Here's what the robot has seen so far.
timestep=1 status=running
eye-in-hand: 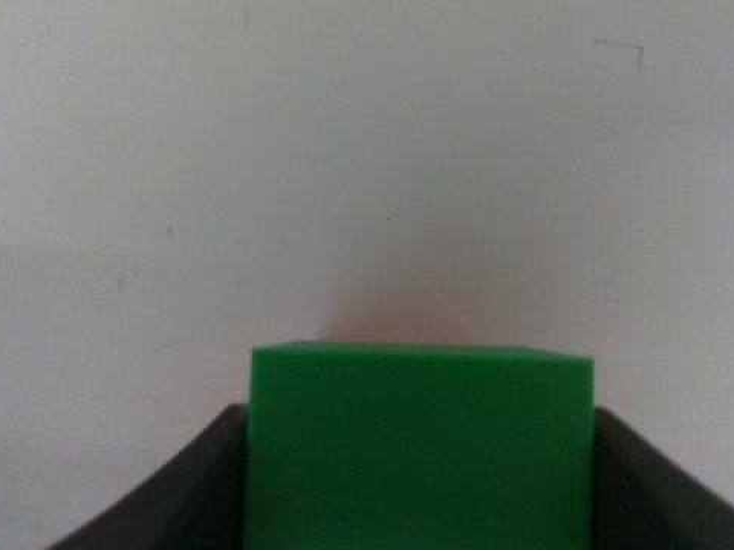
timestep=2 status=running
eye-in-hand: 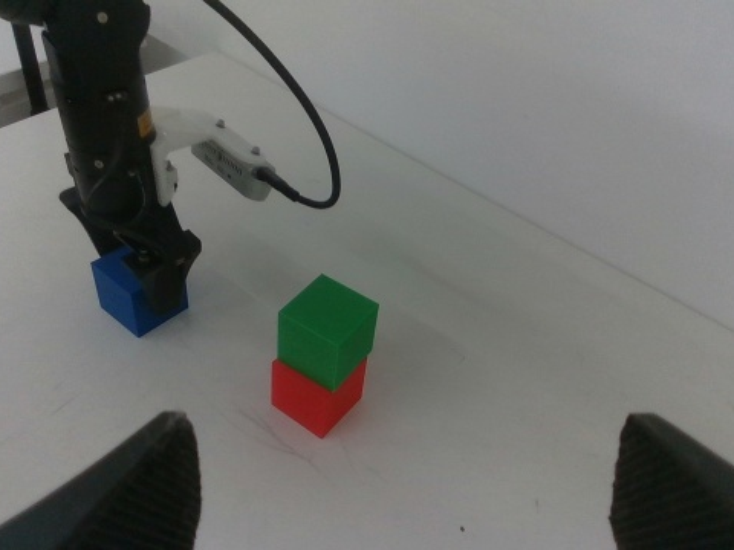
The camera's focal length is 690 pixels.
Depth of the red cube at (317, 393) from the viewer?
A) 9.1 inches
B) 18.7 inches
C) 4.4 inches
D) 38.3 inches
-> B) 18.7 inches
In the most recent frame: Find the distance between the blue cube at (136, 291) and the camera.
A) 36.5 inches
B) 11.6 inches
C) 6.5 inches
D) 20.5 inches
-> D) 20.5 inches
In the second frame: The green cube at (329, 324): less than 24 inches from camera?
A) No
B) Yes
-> B) Yes
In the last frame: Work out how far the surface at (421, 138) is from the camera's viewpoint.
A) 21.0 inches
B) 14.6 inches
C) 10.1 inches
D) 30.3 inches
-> D) 30.3 inches
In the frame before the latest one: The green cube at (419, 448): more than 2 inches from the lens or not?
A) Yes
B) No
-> A) Yes
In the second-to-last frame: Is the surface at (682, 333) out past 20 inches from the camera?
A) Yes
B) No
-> B) No
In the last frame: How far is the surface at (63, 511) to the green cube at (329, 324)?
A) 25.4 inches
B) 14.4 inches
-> B) 14.4 inches
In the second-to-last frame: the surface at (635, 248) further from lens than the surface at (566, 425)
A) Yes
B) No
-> A) Yes
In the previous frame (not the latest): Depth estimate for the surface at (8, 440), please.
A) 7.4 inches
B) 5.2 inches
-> A) 7.4 inches
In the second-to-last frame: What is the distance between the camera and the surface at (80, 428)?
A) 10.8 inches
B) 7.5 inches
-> B) 7.5 inches
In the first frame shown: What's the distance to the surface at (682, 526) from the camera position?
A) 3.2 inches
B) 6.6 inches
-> A) 3.2 inches
